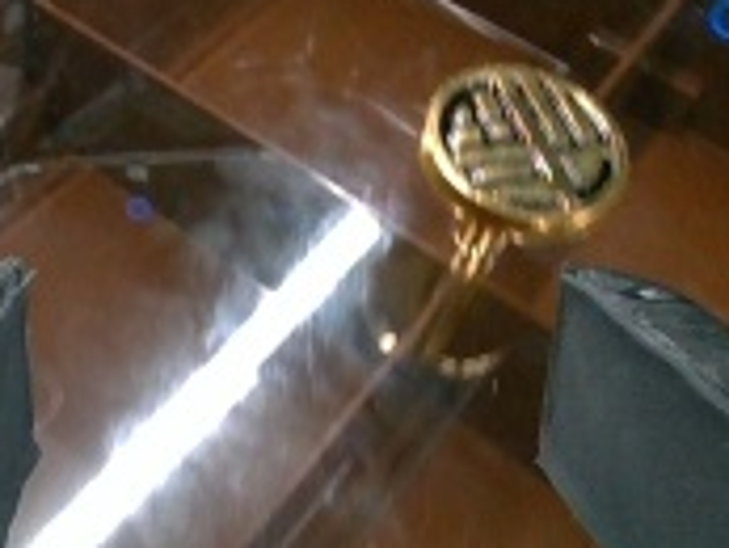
### What's the z-distance of the spot at pixel column 297, row 529 from the camera? (in cm) Roughly is fine.
20 cm

### does the camera sit more than 40 cm from the spot at pixel column 35, row 208
Reply YES or NO.
NO

### What distance separates the spot at pixel column 141, row 145 from the camera? (in cm) Roughly is fine.
24 cm

### Please verify whether the lens is less than 10 cm from the spot at pixel column 528, row 31. Reply YES or NO.
NO

### Report the depth value at the spot at pixel column 676, row 238. (in cm) Roughly is fine.
27 cm

### How far does the camera sit from the spot at pixel column 436, row 419? (in cm) Roughly is fine.
22 cm

### Checking: how far is the spot at pixel column 158, row 271 from my camera right now? (in cm) Roughly is fine.
23 cm

